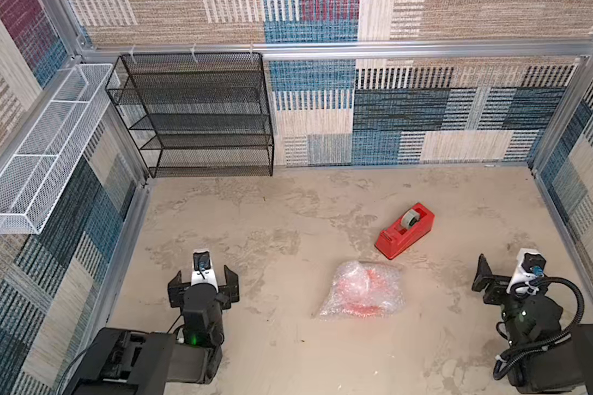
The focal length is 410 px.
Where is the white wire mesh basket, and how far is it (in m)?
(25, 194), 0.721 m
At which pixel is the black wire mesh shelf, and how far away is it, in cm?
(193, 115), 111.8 cm
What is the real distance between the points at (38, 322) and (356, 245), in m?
0.703
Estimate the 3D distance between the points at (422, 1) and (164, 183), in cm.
84.1
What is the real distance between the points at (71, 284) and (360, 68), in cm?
83.8
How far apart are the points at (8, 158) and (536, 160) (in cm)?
129.1
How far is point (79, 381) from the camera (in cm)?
46.6
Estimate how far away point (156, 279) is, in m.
1.021
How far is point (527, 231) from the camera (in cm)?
109.1
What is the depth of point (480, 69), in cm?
103.1
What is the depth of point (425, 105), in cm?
111.5
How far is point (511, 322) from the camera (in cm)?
76.4
